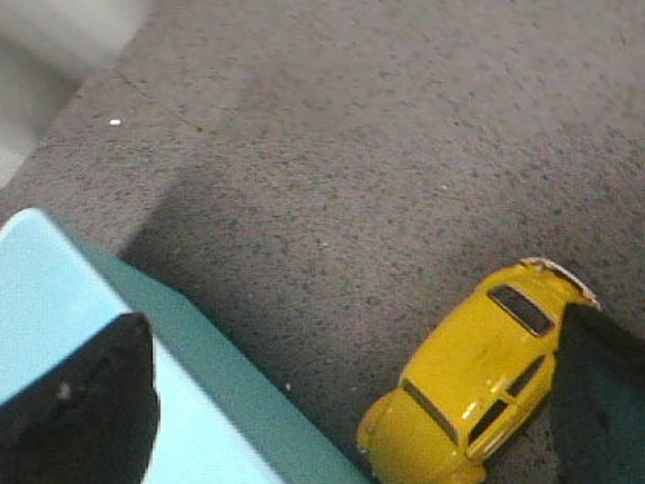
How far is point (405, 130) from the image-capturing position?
0.37m

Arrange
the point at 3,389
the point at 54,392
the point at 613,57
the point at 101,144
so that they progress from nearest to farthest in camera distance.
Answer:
the point at 54,392, the point at 613,57, the point at 3,389, the point at 101,144

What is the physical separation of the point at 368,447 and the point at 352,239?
10.0 cm

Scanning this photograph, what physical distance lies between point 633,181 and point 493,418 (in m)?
0.11

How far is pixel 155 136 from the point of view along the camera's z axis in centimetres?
44.9

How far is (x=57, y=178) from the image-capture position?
47.9 cm

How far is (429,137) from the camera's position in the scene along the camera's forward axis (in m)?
0.36

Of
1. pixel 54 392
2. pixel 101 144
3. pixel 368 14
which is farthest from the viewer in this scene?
pixel 101 144

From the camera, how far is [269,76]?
42.1 cm

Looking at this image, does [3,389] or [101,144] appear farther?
[101,144]

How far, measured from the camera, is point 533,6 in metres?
0.35

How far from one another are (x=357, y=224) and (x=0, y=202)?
262 millimetres

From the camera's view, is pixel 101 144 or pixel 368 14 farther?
pixel 101 144

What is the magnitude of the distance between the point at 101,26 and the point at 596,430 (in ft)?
1.52

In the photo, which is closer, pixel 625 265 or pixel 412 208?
pixel 625 265

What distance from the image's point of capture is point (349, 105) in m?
0.39

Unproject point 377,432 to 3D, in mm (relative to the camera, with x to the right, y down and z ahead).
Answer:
(21, 73, 299)

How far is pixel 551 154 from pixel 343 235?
103 millimetres

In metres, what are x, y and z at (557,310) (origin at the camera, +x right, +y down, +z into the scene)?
(0.087, 0.025, 0.280)

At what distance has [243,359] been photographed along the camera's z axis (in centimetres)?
35.1

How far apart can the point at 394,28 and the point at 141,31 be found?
186mm

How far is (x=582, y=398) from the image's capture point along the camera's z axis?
101 mm

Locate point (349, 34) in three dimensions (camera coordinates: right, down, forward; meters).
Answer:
(0.015, -0.112, 0.403)
